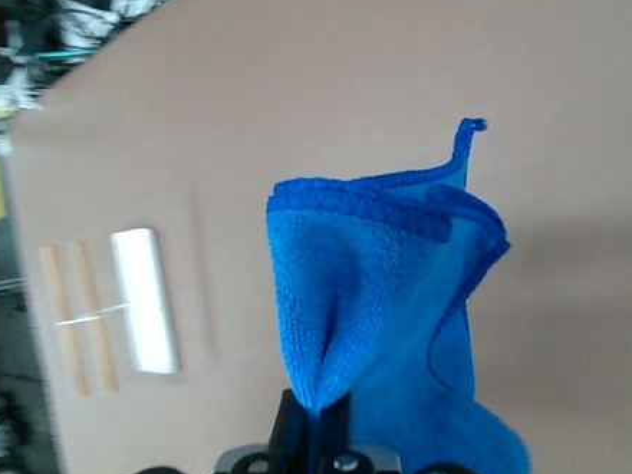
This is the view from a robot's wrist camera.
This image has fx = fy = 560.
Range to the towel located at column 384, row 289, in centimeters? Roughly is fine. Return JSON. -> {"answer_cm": 14}
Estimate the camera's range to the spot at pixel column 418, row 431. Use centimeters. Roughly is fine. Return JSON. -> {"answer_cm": 16}
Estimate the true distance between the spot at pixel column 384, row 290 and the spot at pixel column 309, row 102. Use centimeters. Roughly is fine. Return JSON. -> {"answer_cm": 51}
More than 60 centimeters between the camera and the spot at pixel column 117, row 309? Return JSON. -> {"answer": true}
